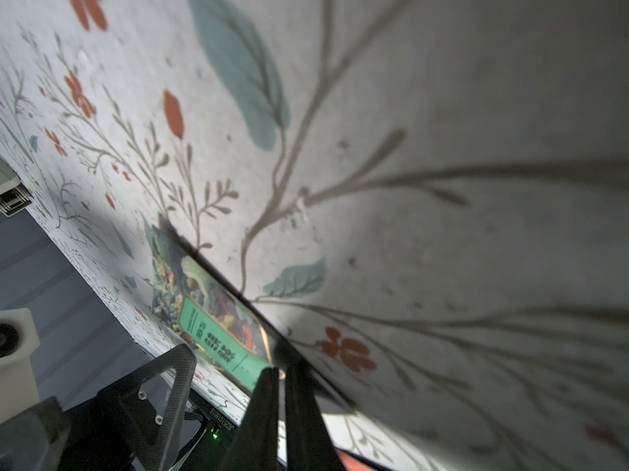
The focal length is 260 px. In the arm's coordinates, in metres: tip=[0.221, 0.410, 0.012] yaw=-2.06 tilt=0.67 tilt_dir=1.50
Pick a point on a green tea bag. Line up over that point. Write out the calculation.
Green tea bag: at (210, 326)
Spot straight below the gripper: (287, 379)
Gap right in the image ≈ -0.037 m
Gap up in the image ≈ 0.002 m
Image right, in the arm's axes = (cos(yaw), sin(yaw)) = (cos(-2.06), sin(-2.06)) = (-0.470, -0.883)
Image up, in the arm's axes = (-sin(yaw), cos(yaw)) = (0.883, -0.470)
Move = gap right × image right + gap up × image up = -0.037 × (-0.470, -0.883) + 0.002 × (0.883, -0.470) = (0.019, 0.032) m
Target = tip + move = (0.221, 0.410) + (0.019, 0.032) = (0.240, 0.442) m
Distance to move = √(0.019² + 0.032²) = 0.037 m
Lined up to begin with (within 0.02 m)? 0.037 ≥ 0.02, so no
